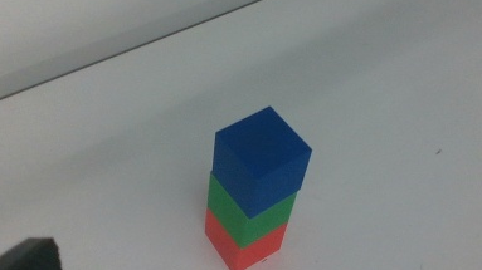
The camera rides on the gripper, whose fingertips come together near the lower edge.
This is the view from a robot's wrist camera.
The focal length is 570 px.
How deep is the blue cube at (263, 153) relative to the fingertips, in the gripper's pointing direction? Approx. 10 inches
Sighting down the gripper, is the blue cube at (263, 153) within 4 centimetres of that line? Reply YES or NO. NO
